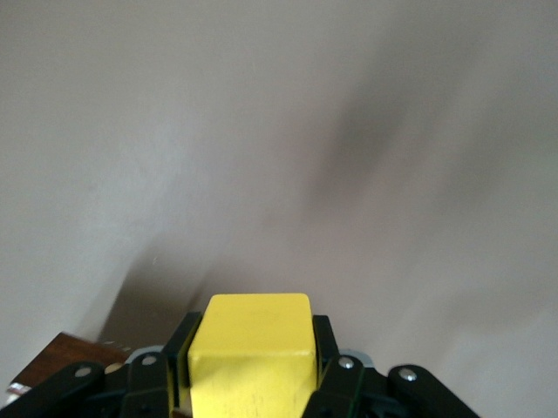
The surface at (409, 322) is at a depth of 51.1 centimetres.
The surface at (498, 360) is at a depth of 54.3 centimetres.
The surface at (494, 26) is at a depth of 42.5 centimetres.
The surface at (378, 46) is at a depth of 41.7 centimetres.
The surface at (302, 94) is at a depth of 42.2 centimetres.
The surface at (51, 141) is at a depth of 40.7 centimetres.
